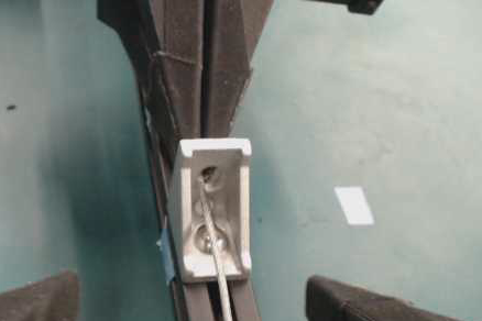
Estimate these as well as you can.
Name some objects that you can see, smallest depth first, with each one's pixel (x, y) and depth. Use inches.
- silver metal corner bracket: [216, 172], 7.4 in
- white paper square: [353, 201], 10.3 in

